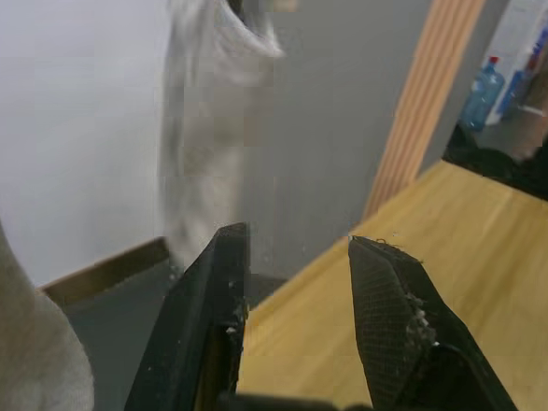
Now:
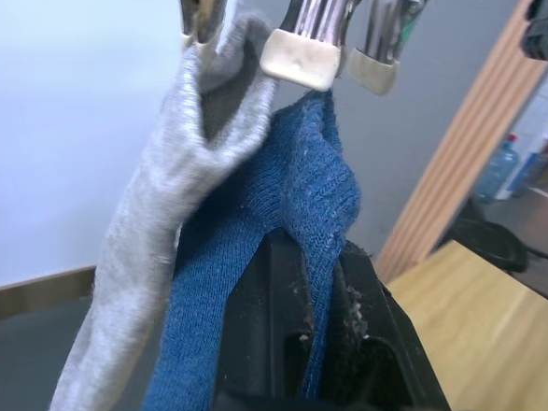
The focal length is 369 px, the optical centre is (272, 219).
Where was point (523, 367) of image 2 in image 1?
[511, 253]
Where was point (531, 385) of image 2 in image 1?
[519, 265]
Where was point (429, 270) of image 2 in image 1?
[419, 188]
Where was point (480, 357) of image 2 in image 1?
[472, 251]
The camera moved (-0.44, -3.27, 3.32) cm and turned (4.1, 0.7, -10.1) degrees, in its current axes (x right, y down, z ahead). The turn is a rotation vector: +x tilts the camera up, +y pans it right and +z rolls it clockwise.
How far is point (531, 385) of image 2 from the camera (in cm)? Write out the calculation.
Match in image 1: (519, 265)
Lens distortion: small
Corrected for the turn = (519, 265) rotated by (-4.1, -0.7, 10.1) degrees = (502, 334)
Parallax in y = 334 − 385 = -51 px
Pixels from centre = 334 − 219 = 115 px
Depth = (focal length × move down − pixels from centre × move ahead) ÷ parallax = (369 × (-3.27) − 115 × 3.32) ÷ (-51) = (-1206.63 − 381.8) ÷ (-51) = -1588.43 ÷ (-51) = 31.1 cm
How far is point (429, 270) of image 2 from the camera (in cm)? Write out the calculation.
Match in image 1: (419, 188)
Lens distortion: small
Corrected for the turn = (419, 188) rotated by (-4.1, -0.7, 10.1) degrees = (415, 240)
Parallax in y = 240 − 270 = -30 px
Pixels from centre = 240 − 219 = 21 px
Depth = (focal length × move down − pixels from centre × move ahead) ÷ parallax = (369 × (-3.27) − 21 × 3.32) ÷ (-30) = (-1206.63 − 69.72) ÷ (-30) = -1276.35 ÷ (-30) = 42.5 cm
